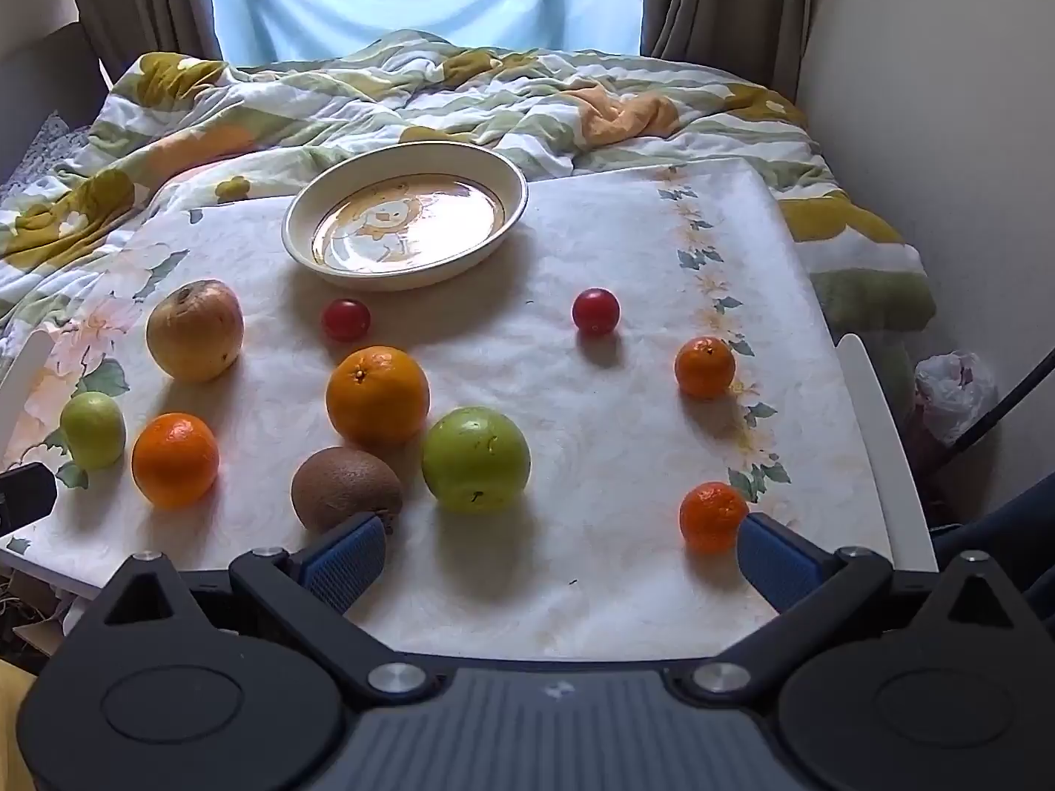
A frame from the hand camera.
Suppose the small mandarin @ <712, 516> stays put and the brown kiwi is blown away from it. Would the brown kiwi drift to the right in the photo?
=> No.
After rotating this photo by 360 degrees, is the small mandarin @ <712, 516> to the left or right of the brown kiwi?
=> Right.
